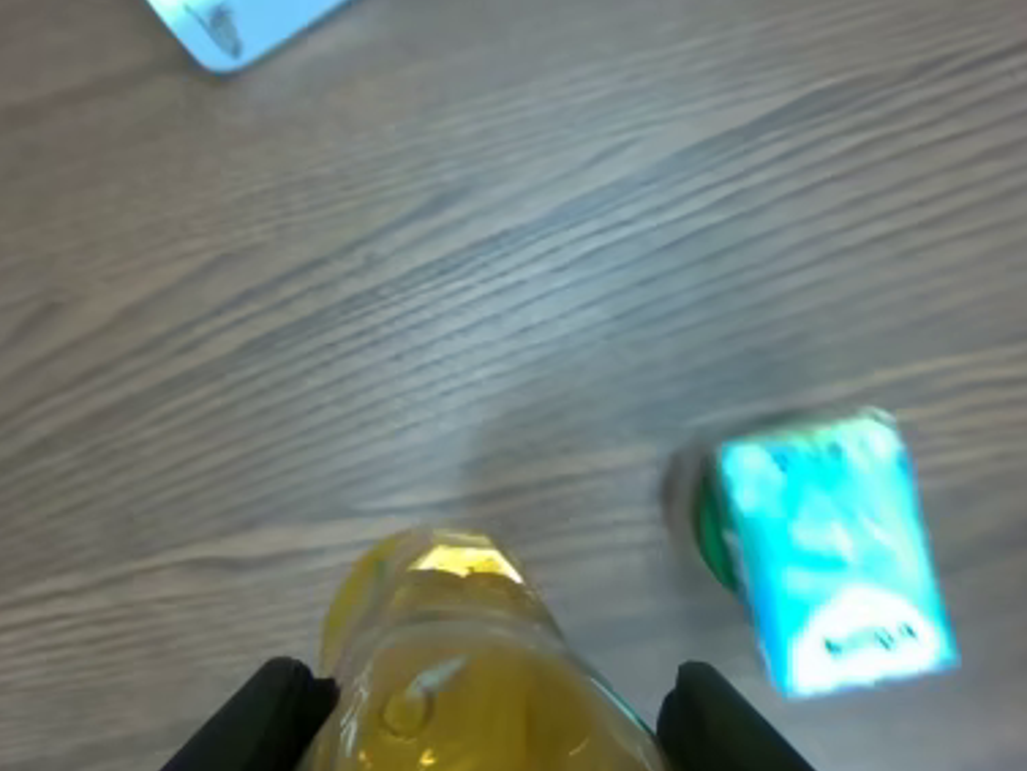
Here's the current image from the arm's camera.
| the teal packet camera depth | 25.5 cm |
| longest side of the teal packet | 7.7 cm |
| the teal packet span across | 5.5 cm |
